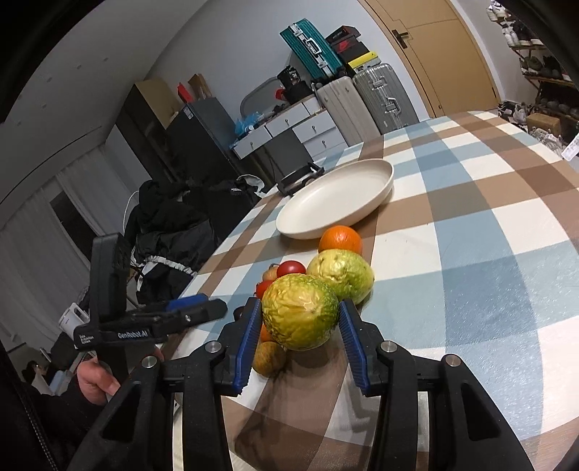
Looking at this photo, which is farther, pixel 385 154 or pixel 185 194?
pixel 185 194

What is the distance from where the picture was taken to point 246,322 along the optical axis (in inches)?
3.63

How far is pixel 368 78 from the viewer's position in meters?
1.24

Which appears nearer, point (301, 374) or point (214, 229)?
point (301, 374)

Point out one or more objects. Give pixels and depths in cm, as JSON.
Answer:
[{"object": "wrinkled yellow-green fruit", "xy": [300, 317], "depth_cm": 10.0}, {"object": "small orange-brown fruit", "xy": [270, 357], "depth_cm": 15.2}]

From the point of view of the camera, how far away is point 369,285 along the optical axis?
6.17 inches

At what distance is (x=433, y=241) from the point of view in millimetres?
175

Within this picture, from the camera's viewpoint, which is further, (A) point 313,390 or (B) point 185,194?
(B) point 185,194

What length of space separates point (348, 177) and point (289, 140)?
2.15 m

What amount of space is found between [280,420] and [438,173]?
0.33 meters

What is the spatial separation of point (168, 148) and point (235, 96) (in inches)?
42.27

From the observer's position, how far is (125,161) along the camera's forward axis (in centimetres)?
239.1

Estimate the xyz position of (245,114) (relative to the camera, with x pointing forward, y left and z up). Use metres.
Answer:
(2.100, 0.614, 1.527)

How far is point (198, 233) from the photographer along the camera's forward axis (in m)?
0.76

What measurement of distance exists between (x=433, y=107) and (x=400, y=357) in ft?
8.14

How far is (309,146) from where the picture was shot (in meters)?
1.80

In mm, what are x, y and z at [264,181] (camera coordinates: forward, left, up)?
(2354, 397, 769)

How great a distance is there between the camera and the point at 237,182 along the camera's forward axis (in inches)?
46.26
